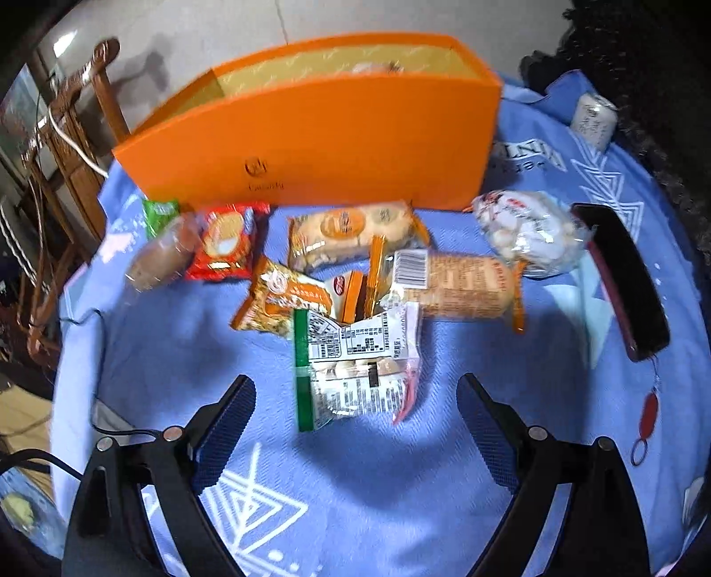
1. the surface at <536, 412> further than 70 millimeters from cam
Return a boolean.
True
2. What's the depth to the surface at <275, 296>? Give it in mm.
174
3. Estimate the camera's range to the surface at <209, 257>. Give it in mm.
191
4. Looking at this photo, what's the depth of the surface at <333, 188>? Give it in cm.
20.5
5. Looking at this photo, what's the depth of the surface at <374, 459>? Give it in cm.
14.0
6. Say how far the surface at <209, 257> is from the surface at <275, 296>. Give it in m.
0.071
